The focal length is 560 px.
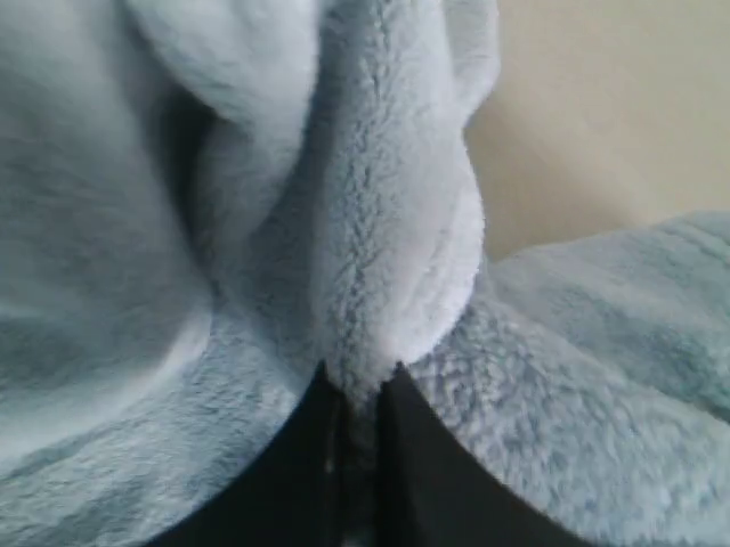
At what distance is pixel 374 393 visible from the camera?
0.328 feet

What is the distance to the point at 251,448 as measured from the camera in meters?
0.17

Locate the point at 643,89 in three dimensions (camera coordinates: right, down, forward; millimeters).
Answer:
(122, -70, 247)

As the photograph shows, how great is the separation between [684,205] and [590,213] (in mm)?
39

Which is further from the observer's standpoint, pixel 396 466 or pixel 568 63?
pixel 568 63

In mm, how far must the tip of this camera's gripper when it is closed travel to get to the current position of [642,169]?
176

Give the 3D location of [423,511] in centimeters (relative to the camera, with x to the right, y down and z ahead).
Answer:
(0.7, 3.1, 6.6)

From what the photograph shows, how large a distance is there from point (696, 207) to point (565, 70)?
3.14 inches

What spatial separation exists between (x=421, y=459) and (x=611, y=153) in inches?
7.78

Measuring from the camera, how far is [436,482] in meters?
0.07

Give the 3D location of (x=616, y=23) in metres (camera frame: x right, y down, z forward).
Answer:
(0.115, -0.103, 0.258)

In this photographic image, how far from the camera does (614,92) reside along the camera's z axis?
24.6 cm

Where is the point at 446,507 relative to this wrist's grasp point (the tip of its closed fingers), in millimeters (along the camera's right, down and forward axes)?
(10, -1, -53)

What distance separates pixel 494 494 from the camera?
71mm

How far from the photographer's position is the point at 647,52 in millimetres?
253

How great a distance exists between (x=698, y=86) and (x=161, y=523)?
268 mm

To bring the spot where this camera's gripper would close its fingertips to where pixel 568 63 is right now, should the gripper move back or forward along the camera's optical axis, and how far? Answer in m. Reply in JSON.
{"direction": "forward", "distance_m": 0.130}

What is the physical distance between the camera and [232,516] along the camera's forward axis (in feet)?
0.21

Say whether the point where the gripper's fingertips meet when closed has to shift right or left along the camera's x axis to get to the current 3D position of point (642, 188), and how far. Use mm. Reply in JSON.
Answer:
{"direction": "right", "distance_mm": 115}

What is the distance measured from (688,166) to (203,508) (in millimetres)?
237

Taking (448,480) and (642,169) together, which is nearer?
(448,480)

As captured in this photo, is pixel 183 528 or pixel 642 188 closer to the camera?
pixel 183 528

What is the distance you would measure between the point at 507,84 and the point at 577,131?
36 mm

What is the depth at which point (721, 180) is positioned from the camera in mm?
233

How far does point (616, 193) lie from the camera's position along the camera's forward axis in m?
0.23
